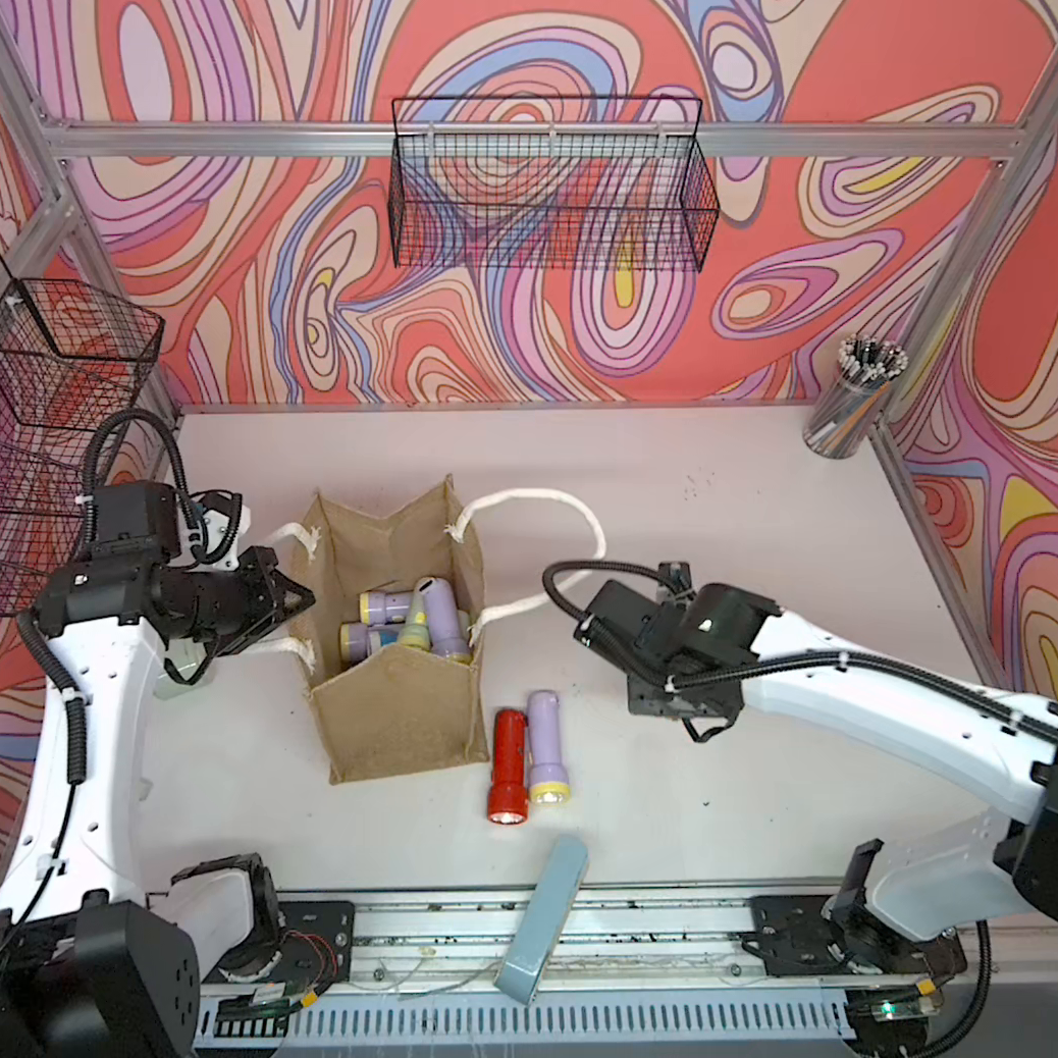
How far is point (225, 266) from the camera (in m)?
1.065
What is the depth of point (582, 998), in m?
0.727
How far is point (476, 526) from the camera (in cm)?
79.5
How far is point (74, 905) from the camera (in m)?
0.387
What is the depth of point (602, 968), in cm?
74.3
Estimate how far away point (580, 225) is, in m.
1.030
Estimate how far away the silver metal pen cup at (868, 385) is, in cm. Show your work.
Endpoints: (860, 432), (876, 338)
Physical size ≈ 13.8 cm
Size in pixels = √((876 − 860)² + (432 − 338)²) = 95 px
Focal length ≈ 750 px
Depth = focal length × physical size / size in pixels = 750 × 13.8 / 95 = 108.9 cm
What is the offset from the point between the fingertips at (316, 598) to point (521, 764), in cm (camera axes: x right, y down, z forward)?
21.1, 20.2, 8.8
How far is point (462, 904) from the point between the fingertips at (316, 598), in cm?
35.9
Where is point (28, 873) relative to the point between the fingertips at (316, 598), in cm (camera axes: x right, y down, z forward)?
-6.9, 8.9, -35.8
